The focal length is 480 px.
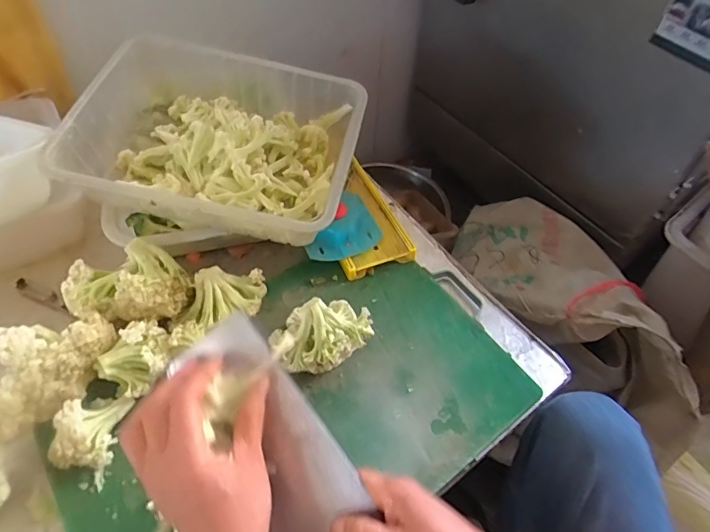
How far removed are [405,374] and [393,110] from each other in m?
0.826

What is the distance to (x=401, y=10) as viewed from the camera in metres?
1.029

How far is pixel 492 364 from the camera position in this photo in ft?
1.831

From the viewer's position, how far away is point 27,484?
0.506 m

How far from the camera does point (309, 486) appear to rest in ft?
1.349

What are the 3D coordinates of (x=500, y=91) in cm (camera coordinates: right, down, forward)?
(32.1, -38.4, 101.5)

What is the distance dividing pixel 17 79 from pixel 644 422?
3.385 feet

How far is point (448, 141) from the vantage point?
3.887 feet

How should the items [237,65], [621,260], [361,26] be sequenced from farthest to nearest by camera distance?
[361,26] > [621,260] > [237,65]

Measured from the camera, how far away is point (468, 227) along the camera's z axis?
100.6 cm

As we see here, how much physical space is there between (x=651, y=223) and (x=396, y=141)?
0.640 metres

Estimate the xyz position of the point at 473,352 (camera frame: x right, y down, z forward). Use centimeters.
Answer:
(14.2, 10.2, 56.6)

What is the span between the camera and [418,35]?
3.547ft

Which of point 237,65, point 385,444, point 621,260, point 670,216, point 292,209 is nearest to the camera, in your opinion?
point 385,444

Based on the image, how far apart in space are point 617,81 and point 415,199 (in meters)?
0.530

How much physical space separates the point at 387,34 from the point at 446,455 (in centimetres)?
91.0

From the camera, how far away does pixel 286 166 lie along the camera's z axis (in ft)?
2.035

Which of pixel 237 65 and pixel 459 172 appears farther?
pixel 459 172

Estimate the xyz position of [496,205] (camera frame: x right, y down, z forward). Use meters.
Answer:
(0.306, -0.131, 1.003)

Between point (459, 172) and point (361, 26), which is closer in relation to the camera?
point (361, 26)

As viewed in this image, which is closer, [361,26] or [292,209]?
[292,209]

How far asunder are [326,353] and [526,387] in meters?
0.233

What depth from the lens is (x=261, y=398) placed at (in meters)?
0.396
